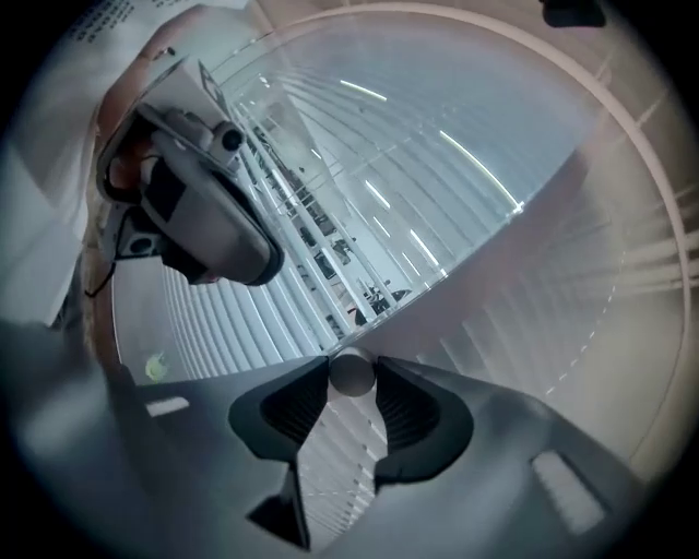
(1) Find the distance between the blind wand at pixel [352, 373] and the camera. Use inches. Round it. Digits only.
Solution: 4
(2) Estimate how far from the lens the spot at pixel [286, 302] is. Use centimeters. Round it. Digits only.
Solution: 17
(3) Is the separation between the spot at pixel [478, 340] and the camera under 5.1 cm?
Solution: No.
